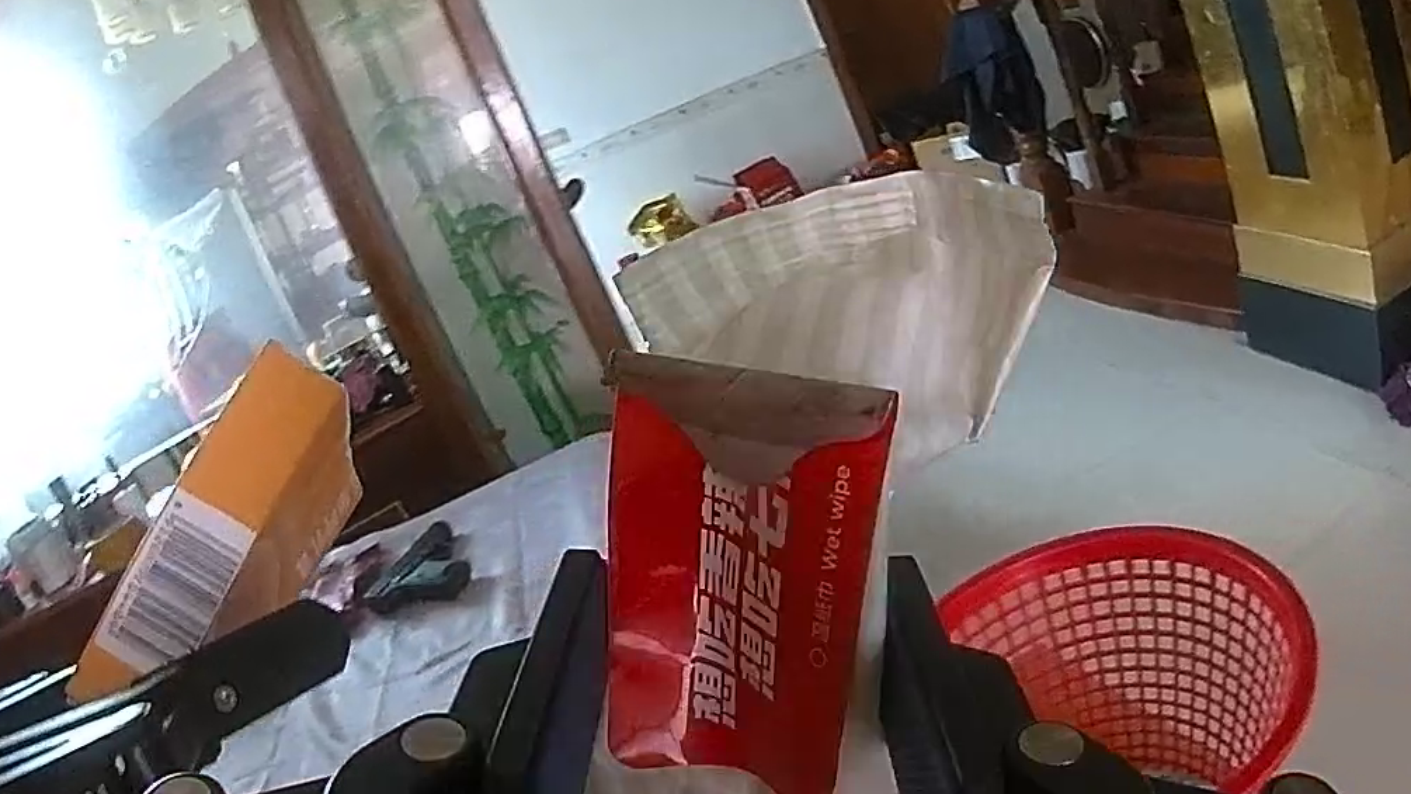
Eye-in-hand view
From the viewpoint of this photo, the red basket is 15.8 in away.
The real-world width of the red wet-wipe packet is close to 1.3 in.
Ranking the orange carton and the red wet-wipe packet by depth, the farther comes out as the orange carton.
